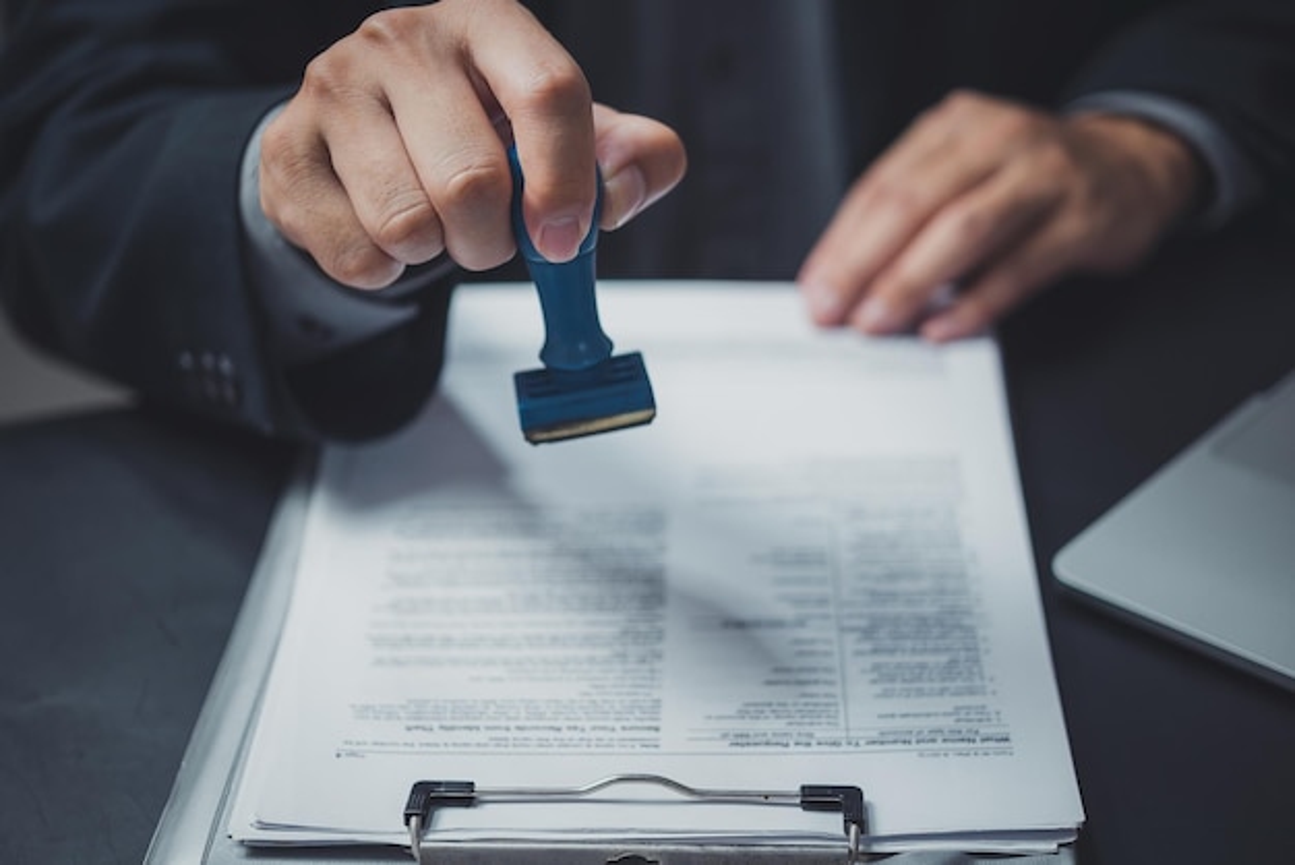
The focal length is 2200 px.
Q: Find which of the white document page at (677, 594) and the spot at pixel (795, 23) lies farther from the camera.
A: the spot at pixel (795, 23)
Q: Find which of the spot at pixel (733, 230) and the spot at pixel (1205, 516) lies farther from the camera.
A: the spot at pixel (733, 230)
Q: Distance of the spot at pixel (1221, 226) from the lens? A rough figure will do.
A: approximately 0.79 meters
